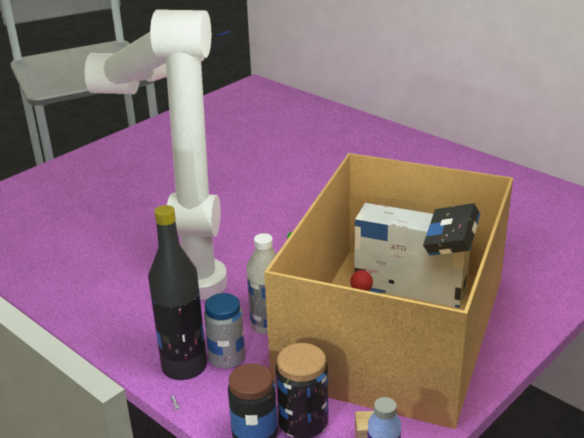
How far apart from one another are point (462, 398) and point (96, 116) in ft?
9.142

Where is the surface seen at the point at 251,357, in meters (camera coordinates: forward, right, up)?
(1.424, -0.068, -0.232)

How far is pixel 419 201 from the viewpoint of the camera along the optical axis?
155.7 centimetres

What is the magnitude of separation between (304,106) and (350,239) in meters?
0.708

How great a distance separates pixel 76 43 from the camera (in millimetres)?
4538

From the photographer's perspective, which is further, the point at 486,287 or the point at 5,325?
the point at 486,287

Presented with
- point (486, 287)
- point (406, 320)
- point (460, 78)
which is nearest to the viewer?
point (406, 320)

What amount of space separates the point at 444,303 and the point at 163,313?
0.515m

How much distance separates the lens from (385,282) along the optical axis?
5.067ft

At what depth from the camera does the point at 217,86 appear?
3.981 m

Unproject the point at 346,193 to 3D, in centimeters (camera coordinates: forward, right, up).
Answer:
(158.2, 10.1, 4.8)

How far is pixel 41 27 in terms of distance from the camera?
15.675 feet

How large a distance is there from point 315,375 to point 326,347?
86mm

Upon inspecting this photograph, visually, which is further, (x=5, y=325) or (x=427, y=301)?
(x=427, y=301)

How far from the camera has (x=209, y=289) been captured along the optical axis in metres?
1.549

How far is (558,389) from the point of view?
7.111ft

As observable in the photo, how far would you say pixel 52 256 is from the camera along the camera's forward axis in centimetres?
170.0
